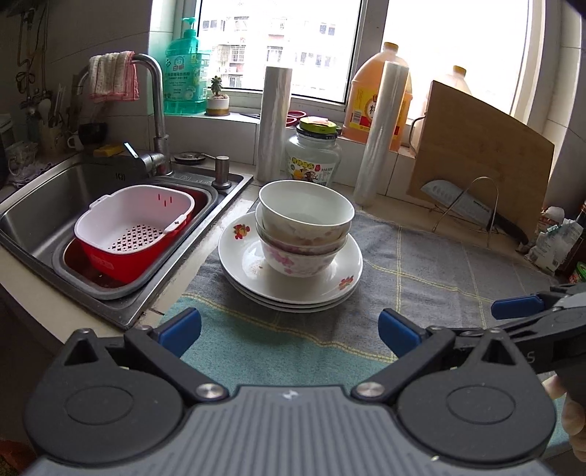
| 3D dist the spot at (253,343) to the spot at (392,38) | 68 cm |
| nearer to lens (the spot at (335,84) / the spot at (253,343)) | the spot at (253,343) |
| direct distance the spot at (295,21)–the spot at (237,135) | 35 cm |
